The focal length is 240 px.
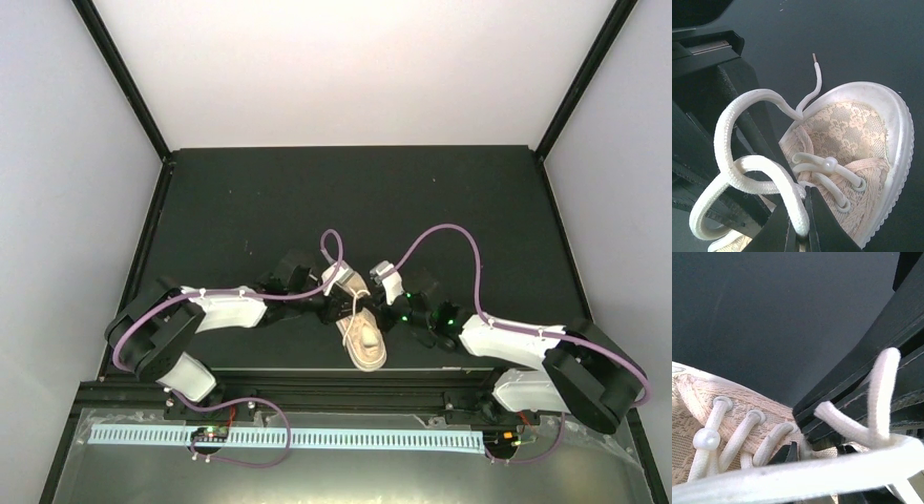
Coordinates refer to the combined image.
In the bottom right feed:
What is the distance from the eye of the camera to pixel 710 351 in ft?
0.572

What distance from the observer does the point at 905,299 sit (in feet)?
0.245

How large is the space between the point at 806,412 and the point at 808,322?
16.7 centimetres

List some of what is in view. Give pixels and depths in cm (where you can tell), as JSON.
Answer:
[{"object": "crossing", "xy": [882, 437], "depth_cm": 5.9}, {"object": "taut lace strand", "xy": [771, 477]}]

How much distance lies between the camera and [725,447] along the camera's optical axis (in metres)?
0.102

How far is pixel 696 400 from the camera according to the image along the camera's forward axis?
0.356 feet

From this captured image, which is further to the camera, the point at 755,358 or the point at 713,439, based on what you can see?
the point at 755,358

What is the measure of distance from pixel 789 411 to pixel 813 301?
0.164 metres

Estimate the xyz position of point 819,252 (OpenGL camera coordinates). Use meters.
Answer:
(0.027, 0.155, -0.295)

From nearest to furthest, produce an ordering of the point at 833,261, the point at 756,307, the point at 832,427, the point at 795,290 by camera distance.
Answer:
the point at 832,427
the point at 756,307
the point at 795,290
the point at 833,261

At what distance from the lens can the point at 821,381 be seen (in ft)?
0.272

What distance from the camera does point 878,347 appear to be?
2.92 inches

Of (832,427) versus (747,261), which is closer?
(832,427)

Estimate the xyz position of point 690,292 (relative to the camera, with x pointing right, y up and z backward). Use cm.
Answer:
(-8.0, 6.4, -18.6)

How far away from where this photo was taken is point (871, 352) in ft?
0.247

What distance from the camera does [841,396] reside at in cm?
8.2

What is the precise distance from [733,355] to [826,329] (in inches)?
4.11

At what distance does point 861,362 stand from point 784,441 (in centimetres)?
5.4
